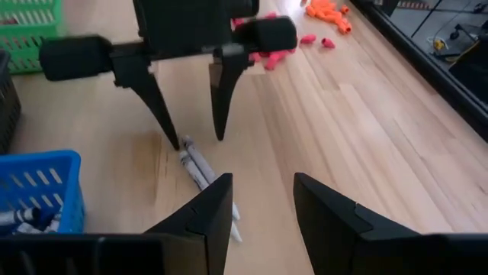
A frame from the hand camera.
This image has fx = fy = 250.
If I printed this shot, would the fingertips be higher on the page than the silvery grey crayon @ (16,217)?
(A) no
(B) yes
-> B
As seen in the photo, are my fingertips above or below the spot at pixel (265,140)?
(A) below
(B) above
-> A
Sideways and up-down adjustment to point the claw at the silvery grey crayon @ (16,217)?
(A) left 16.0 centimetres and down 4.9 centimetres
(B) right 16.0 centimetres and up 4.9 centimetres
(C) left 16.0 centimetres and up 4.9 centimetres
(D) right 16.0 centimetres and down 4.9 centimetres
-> A
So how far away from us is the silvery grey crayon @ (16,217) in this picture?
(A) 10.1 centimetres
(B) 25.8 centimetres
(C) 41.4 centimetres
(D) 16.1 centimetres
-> D
